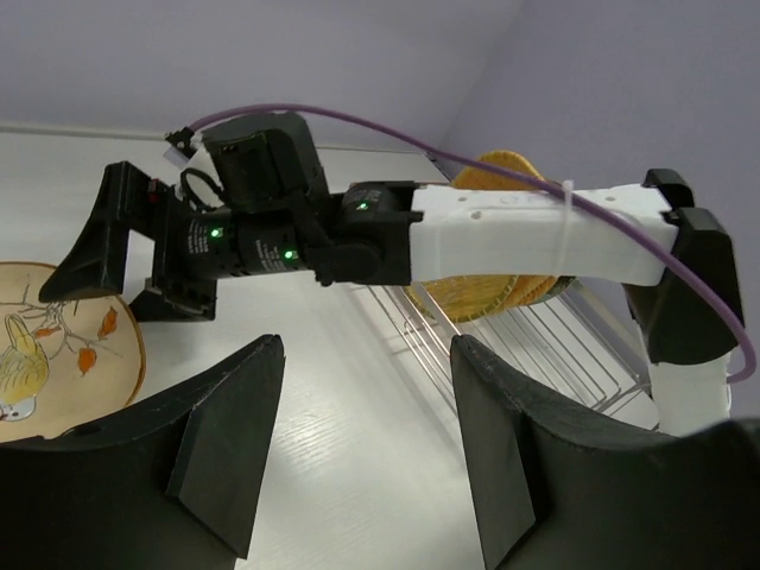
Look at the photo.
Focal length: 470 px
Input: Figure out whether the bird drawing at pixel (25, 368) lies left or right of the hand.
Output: Left
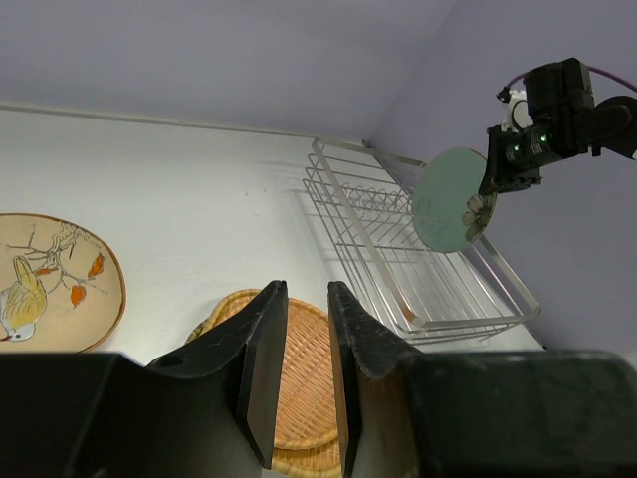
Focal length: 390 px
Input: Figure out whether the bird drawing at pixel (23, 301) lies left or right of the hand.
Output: Left
